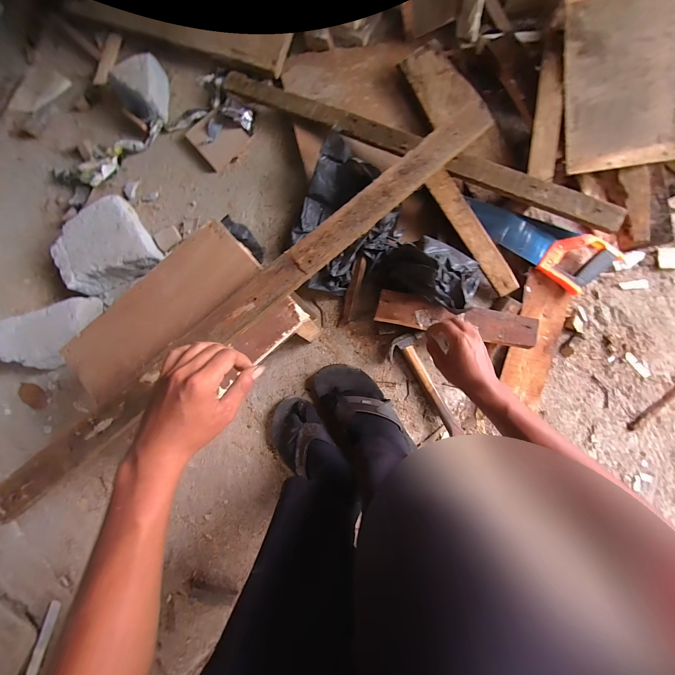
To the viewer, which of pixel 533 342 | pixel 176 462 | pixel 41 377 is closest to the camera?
pixel 176 462

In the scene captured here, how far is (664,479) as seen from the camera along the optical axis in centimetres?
59.6

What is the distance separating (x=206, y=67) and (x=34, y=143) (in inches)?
19.60

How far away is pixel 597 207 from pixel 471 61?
0.45 meters

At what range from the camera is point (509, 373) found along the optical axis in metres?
0.60

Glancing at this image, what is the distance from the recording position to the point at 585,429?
0.61 metres

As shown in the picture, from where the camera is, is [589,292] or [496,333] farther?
[589,292]

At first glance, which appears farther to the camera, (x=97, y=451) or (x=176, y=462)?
(x=97, y=451)

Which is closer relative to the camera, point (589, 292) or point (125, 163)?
point (589, 292)

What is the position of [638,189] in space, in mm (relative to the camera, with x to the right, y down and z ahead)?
(600, -295, 570)

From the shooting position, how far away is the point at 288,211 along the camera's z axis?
68.5 centimetres

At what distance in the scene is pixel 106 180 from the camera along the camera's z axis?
2.330 feet

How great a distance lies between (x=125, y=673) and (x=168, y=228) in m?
0.75

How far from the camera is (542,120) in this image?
0.58 meters

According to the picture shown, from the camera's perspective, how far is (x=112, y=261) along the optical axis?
0.62 m

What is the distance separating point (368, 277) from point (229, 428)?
451 mm

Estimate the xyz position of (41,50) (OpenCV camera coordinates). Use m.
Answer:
(-0.811, -0.788, 0.785)

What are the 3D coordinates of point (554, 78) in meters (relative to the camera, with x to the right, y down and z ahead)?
(0.432, -0.516, 0.569)

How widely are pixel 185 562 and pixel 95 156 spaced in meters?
0.95

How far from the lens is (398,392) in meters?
0.61

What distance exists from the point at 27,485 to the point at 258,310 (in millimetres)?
409

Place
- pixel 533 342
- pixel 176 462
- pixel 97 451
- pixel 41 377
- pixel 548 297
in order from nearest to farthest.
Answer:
pixel 176 462 → pixel 97 451 → pixel 533 342 → pixel 548 297 → pixel 41 377

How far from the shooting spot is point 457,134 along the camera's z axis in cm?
42.8
